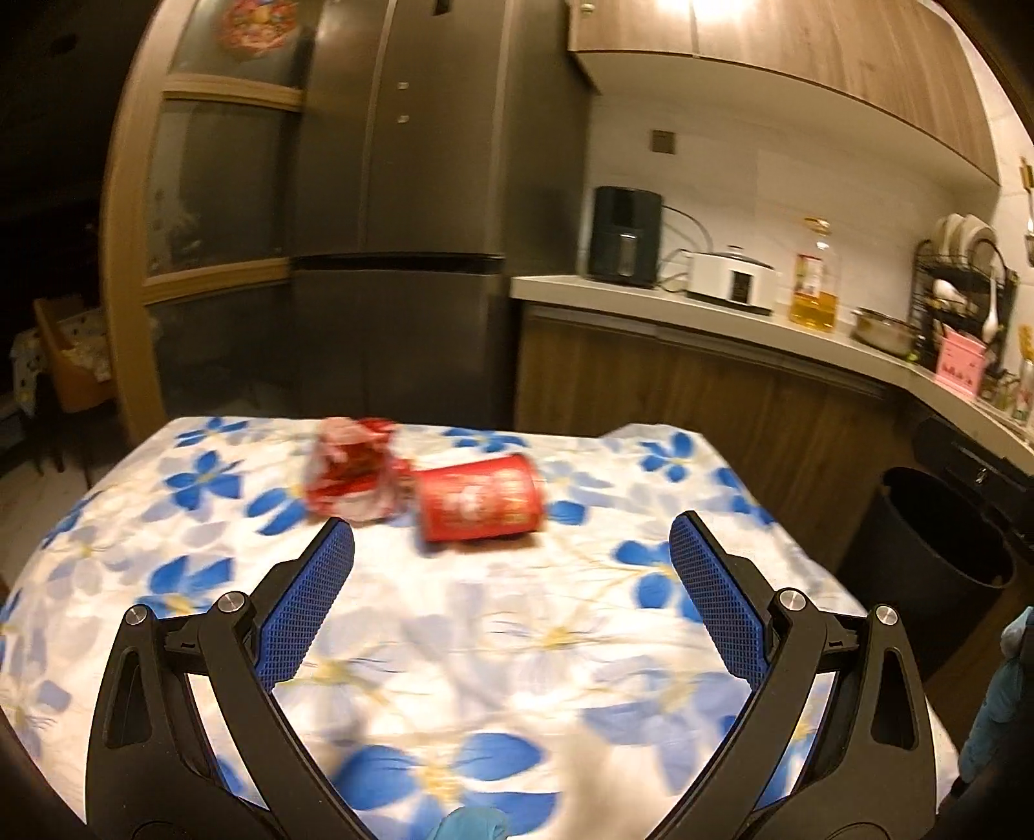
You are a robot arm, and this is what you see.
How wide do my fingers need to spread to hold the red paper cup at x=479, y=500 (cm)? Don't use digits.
Five centimetres.
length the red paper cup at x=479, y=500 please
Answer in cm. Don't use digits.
Nine centimetres.
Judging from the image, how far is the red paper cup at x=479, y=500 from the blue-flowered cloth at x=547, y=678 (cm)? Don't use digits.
Thirteen centimetres.
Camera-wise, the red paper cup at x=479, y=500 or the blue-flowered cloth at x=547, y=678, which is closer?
The blue-flowered cloth.
